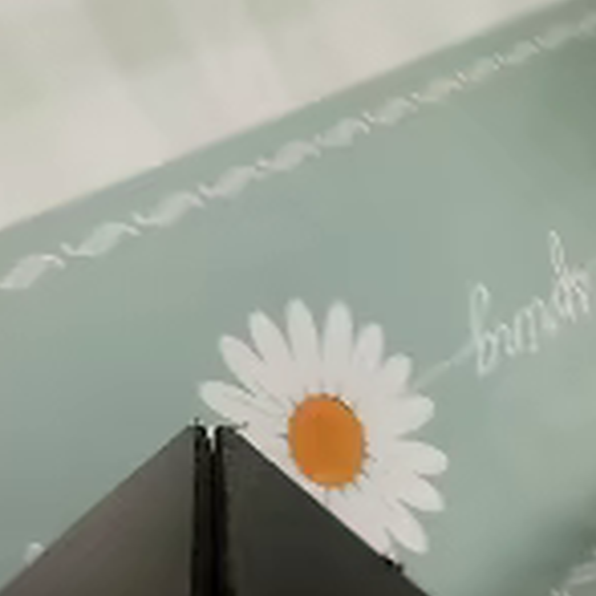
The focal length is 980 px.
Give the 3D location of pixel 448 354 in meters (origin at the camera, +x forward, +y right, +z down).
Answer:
(0.443, 0.067, 0.026)

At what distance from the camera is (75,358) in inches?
13.86

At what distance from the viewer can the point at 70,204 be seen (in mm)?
367

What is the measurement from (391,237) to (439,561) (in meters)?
0.143

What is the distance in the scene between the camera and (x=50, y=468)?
1.108ft

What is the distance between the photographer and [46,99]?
374mm

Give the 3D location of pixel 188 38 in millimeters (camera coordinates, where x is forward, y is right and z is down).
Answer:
(417, -47, -111)

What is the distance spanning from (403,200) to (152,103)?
0.415ft

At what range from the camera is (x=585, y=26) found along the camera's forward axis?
1.831ft

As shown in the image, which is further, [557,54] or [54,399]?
[557,54]

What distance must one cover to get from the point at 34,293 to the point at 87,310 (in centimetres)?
2.1

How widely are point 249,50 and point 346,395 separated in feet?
0.517

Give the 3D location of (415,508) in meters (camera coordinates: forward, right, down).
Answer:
(0.414, 0.049, 0.089)

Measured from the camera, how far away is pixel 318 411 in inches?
15.80

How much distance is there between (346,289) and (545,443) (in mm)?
122

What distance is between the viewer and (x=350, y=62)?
1.510ft

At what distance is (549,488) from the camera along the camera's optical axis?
0.453 metres

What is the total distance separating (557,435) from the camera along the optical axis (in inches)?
18.25

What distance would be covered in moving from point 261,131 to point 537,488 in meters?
0.203
